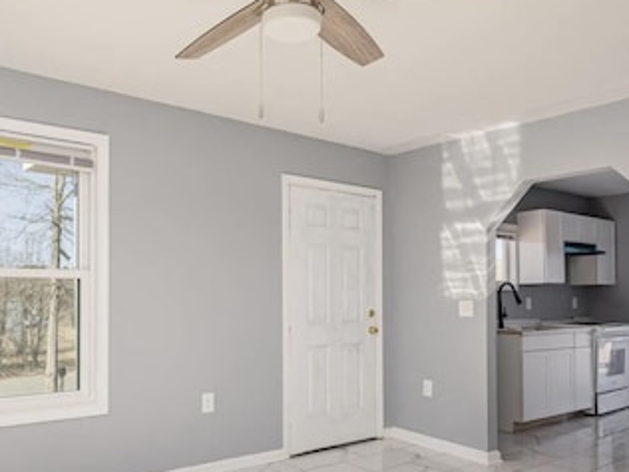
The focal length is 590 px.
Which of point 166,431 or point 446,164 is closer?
point 166,431

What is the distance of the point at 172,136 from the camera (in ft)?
12.8

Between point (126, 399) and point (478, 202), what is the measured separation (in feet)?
9.30

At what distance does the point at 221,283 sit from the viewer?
402cm

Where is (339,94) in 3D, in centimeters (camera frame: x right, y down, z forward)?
(15, -85, 374)

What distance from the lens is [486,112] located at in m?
4.08

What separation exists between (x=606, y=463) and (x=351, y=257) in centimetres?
242

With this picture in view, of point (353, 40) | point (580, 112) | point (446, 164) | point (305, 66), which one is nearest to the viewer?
point (353, 40)

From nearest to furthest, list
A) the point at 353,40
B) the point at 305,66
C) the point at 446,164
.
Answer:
the point at 353,40, the point at 305,66, the point at 446,164

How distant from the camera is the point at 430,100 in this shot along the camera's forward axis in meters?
3.85

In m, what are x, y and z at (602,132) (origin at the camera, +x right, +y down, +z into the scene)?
(1.78, -0.62, 3.80)

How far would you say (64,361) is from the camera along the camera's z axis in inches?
135

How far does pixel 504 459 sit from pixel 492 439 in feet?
0.76

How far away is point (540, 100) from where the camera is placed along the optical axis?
3.83 metres

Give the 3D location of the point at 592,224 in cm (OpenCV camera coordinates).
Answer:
(316, -11, 684)

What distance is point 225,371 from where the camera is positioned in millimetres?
3970

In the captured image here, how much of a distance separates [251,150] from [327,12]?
2.30 meters

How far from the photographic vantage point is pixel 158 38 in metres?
2.97

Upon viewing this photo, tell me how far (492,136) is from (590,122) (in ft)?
2.33

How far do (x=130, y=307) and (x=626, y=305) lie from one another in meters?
5.94

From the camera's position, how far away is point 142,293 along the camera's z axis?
364 centimetres

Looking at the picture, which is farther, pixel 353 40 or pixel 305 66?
pixel 305 66

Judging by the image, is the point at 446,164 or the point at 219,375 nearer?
the point at 219,375
